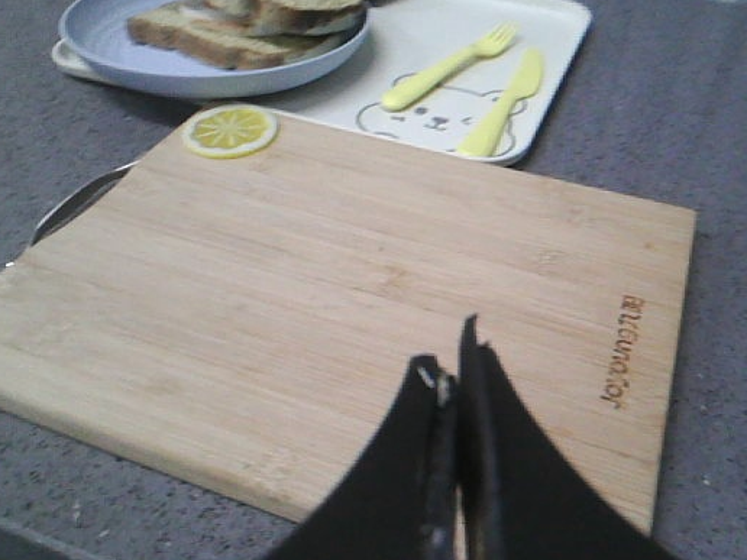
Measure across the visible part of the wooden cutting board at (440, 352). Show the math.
Actual span: about 32.5 cm
Opposite edges: (21, 256), (666, 405)
Span in pixels = sqrt((666 - 21)^2 + (405 - 256)^2) = 662 px
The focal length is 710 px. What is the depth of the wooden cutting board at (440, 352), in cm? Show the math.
Distance from the camera = focal length * actual span / span in pixels = 710 * 32.5 / 662 = 34.9 cm
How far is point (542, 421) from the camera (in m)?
0.301
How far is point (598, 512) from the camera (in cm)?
7.0
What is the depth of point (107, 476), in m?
0.296
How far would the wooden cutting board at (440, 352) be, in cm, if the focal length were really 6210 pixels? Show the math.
Distance from the camera = focal length * actual span / span in pixels = 6210 * 32.5 / 662 = 304.9 cm
